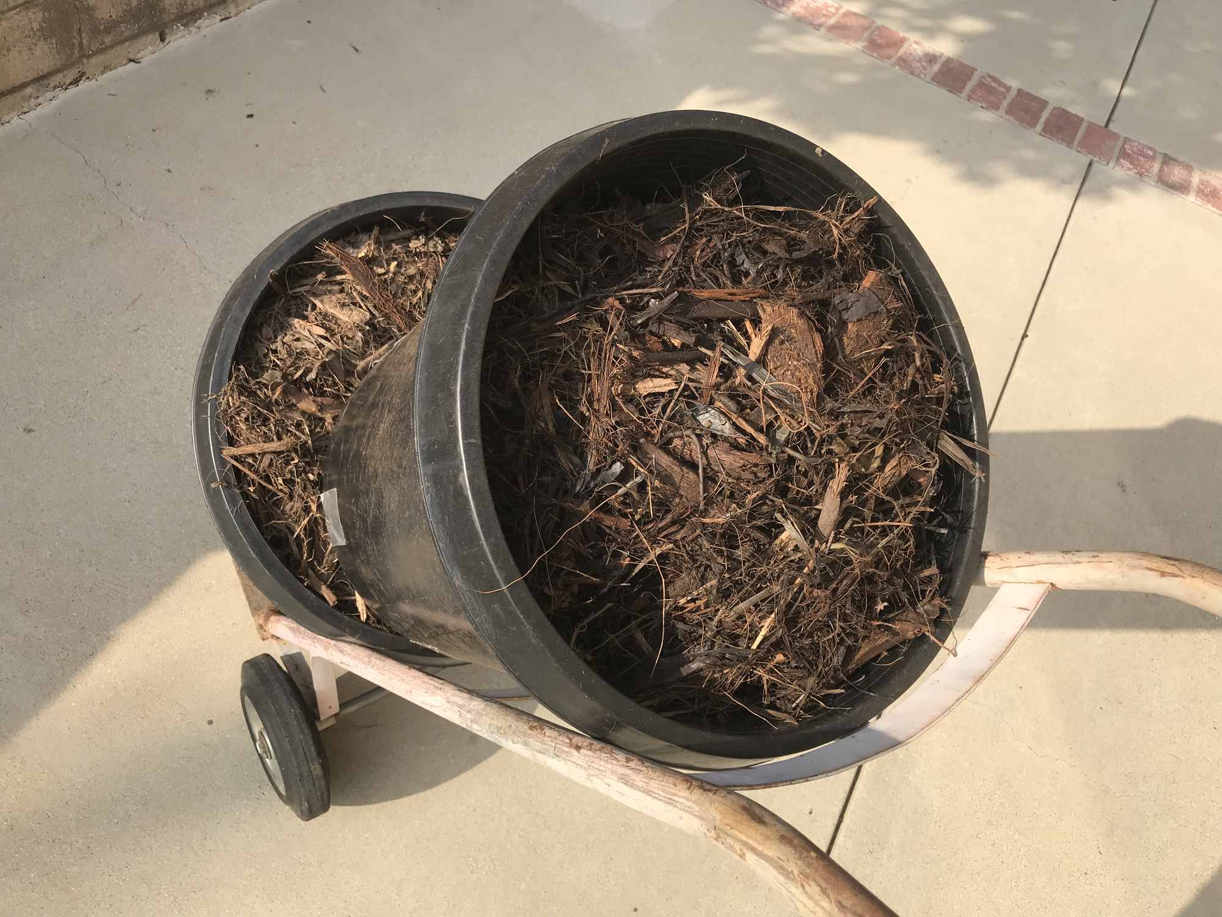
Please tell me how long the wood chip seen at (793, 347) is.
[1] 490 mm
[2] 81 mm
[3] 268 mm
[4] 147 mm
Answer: 2
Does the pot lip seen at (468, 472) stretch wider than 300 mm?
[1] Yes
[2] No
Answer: 1
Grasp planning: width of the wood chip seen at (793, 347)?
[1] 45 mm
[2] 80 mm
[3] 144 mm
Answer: 1
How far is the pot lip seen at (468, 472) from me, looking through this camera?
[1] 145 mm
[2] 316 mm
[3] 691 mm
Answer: 3
